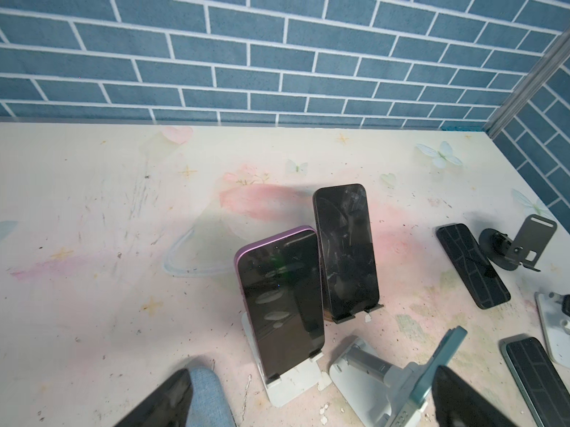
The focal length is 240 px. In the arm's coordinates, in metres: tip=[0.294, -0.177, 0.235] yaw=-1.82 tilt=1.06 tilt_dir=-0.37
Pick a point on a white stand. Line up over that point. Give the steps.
White stand: pixel (294, 381)
Spot straight below the gripper: (264, 398)
Offset right in the image ≈ 0.032 m
Offset up in the image ≈ 0.015 m
Image right, in the arm's axes = (cos(yaw), sin(yaw)) = (cos(-1.82), sin(-1.82)) = (-0.247, -0.969)
Image up, in the arm's axes = (-sin(yaw), cos(yaw)) = (0.969, -0.247)
Move = offset right × image right + offset up × image up = 0.032 × (-0.247, -0.969) + 0.015 × (0.969, -0.247) = (0.007, -0.035) m
Target = tip + move = (0.294, -0.177) + (0.007, -0.035) = (0.301, -0.212) m
Length of the move = √(0.007² + (-0.035)²) = 0.036 m
Lined up before the move (within 0.02 m)? 0.036 ≥ 0.02, so no
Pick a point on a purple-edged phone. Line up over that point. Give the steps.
Purple-edged phone: pixel (277, 264)
Spot straight below the gripper: (264, 398)
Offset right in the image ≈ -0.010 m, ignoring height (the point only appears right of the landing spot because of the viewpoint)
Offset up in the image ≈ 0.082 m
Image right, in the arm's axes = (cos(yaw), sin(yaw)) = (cos(-1.82), sin(-1.82)) = (-0.247, -0.969)
Image up, in the arm's axes = (-sin(yaw), cos(yaw)) = (0.969, -0.247)
Move = offset right × image right + offset up × image up = -0.010 × (-0.247, -0.969) + 0.082 × (0.969, -0.247) = (0.082, -0.011) m
Target = tip + move = (0.294, -0.177) + (0.082, -0.011) = (0.376, -0.188) m
Length of the move = √(0.082² + (-0.011)²) = 0.083 m
Lined up before the move (within 0.02 m)? 0.083 ≥ 0.02, so no
